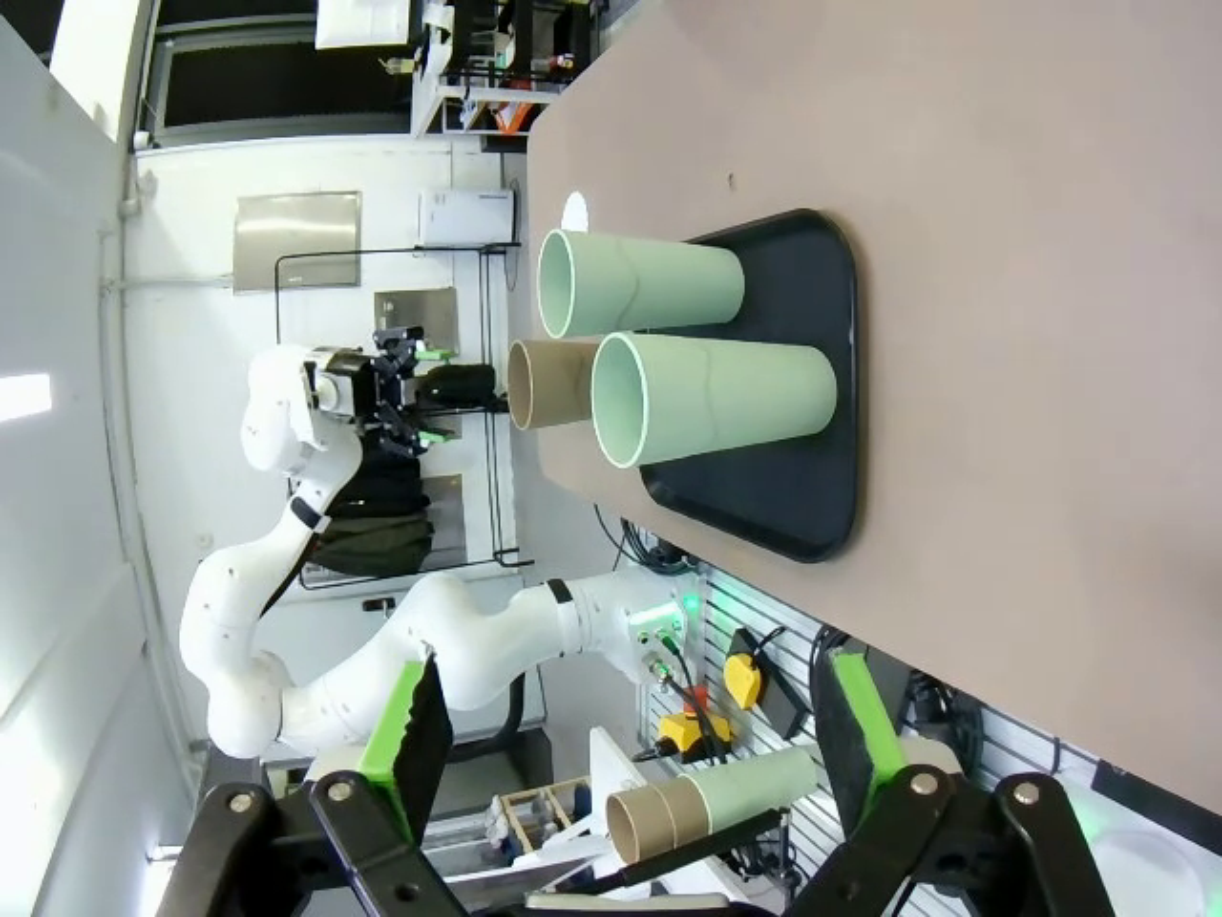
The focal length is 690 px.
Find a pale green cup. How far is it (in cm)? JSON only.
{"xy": [673, 396], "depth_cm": 41.0}
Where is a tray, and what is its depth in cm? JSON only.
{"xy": [783, 497], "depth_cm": 55.1}
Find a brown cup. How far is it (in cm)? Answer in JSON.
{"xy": [548, 371], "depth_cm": 62.2}
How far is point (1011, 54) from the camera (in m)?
0.289
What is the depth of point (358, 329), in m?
3.897
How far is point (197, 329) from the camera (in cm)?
360.0
